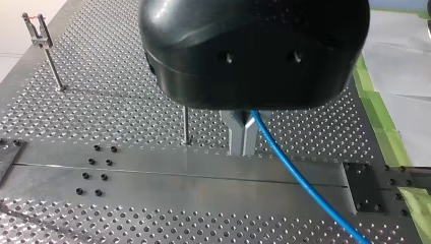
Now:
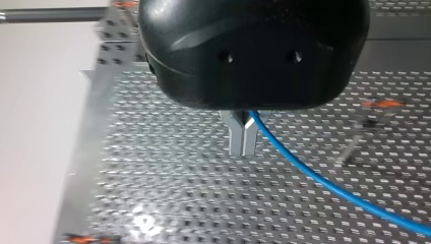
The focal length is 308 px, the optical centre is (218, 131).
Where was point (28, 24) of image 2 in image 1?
out of view
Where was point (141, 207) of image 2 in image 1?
out of view
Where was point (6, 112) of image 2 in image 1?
out of view
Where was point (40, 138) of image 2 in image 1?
out of view
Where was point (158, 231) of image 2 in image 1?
out of view
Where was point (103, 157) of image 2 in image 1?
out of view
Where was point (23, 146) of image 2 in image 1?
out of view
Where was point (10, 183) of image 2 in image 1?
out of view
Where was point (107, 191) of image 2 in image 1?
out of view
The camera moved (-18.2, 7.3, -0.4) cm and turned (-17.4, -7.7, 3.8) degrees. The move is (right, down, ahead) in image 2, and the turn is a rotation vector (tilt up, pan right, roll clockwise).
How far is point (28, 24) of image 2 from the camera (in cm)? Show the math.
Same point in image 1: out of view, so can't triangulate
Depth ≈ 63.9 cm
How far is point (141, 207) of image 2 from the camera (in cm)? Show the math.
Same point in image 1: out of view, so can't triangulate
Depth ≈ 44.6 cm
